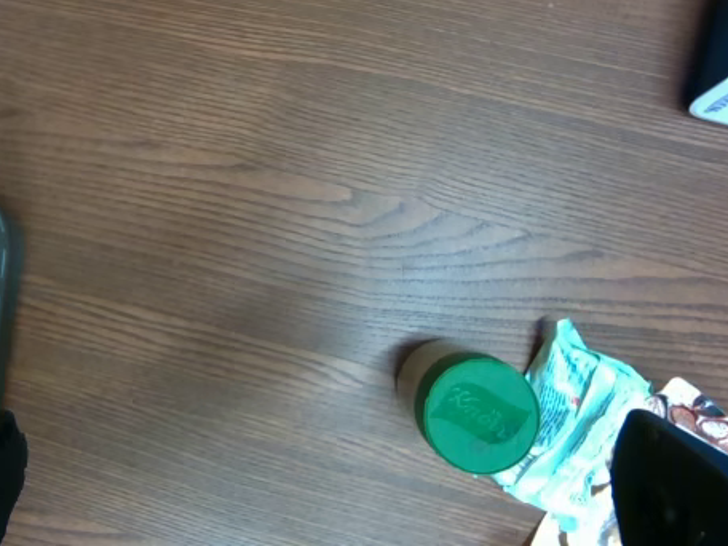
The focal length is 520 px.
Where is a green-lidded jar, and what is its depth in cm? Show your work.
Location: (468, 396)
Opposite edges: (442, 455), (492, 356)
Size in the image = √((492 − 442)² + (455 − 356)²) = 111 px
Real size ≈ 6.3 cm
Distance = focal length × real size / size in the image = 520 × 6.3 / 111 = 29.5 cm
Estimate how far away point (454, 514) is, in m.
0.371
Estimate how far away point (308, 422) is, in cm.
37.7
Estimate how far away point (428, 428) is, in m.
0.292
